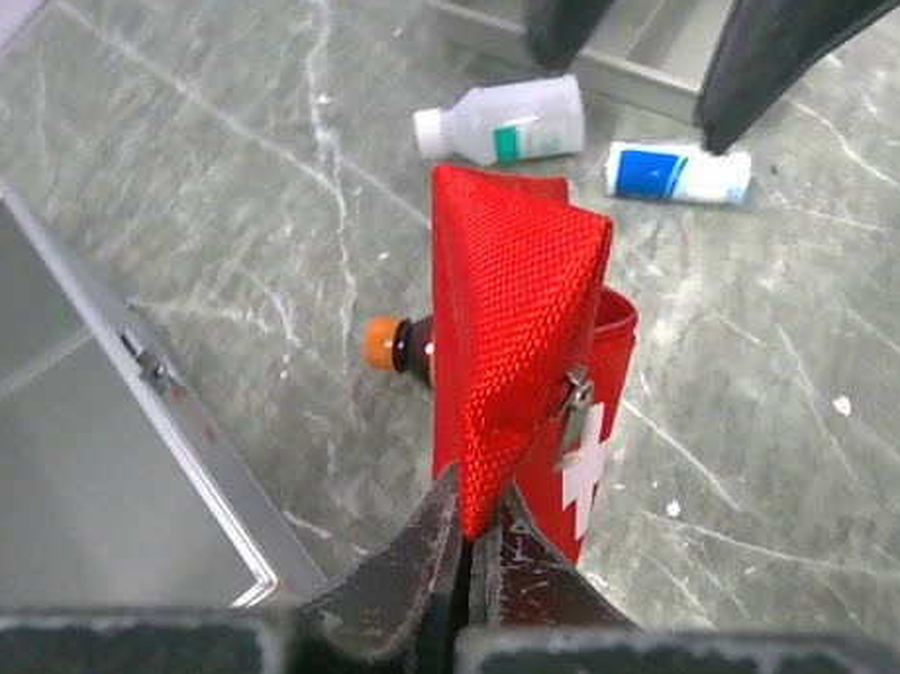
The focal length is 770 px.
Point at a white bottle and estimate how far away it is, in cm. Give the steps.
Position in the image: (526, 120)
Edges: (415, 137), (582, 112)
Size in pixels = sqrt((582 - 415)**2 + (137 - 112)**2) = 169 px
True size ~ 10.0 cm
Distance = focal length * true size / size in pixels = 770 * 10.0 / 169 = 45.6 cm
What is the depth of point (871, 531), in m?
0.37
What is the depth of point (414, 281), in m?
0.46
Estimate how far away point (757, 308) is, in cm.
42.9
